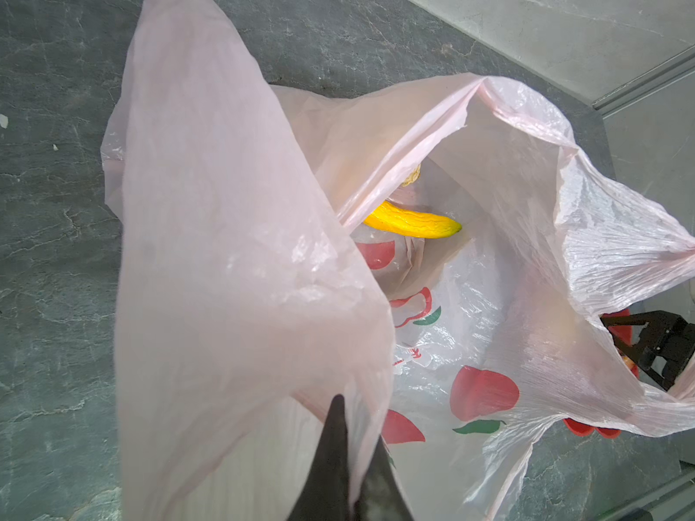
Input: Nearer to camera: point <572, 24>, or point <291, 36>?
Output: point <291, 36>
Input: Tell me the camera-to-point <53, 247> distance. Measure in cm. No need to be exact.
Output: 22 centimeters
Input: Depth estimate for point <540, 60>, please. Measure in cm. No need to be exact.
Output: 58 centimeters
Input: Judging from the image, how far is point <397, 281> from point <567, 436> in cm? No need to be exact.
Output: 34 centimeters
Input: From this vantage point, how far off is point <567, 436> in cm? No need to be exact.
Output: 42 centimeters
